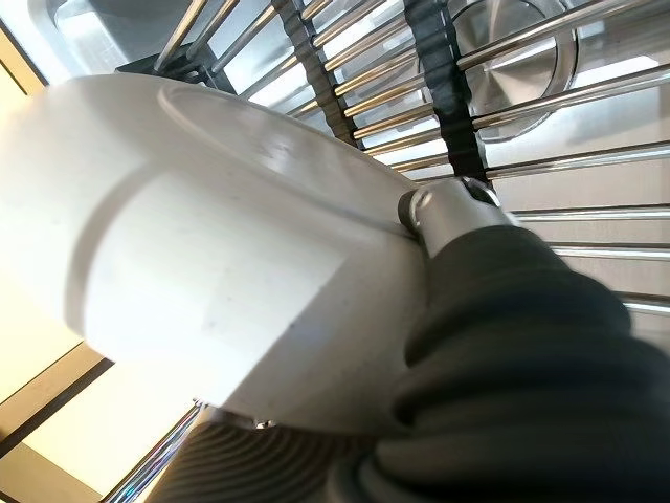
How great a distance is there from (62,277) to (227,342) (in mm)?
43

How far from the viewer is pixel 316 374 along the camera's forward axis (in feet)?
0.244

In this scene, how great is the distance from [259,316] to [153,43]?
0.867 feet

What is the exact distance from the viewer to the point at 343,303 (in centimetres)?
7.6

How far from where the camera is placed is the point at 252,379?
0.073m

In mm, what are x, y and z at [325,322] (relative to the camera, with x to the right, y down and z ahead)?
(-1, 16, 75)

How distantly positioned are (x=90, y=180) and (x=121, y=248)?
0.063 feet

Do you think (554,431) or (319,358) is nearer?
(554,431)

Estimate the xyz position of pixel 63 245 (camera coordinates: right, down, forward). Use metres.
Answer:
(-0.063, -0.002, 0.076)

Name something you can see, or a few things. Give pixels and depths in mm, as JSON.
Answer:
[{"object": "white plate", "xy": [209, 261], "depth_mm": 74}]

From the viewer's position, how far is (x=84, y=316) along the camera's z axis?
3.01 inches

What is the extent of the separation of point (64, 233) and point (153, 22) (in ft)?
0.763

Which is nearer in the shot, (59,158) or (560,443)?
(560,443)

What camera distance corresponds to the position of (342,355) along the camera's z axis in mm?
76

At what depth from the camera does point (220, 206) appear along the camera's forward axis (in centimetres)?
7.8

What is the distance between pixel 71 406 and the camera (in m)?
0.356

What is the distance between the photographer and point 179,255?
0.244 ft
